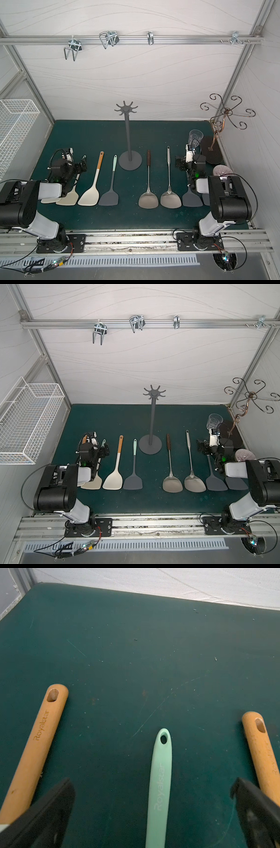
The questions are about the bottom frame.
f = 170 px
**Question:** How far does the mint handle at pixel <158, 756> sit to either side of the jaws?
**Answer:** right: 0.004 m

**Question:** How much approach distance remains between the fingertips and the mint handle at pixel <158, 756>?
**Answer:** 0.054 m

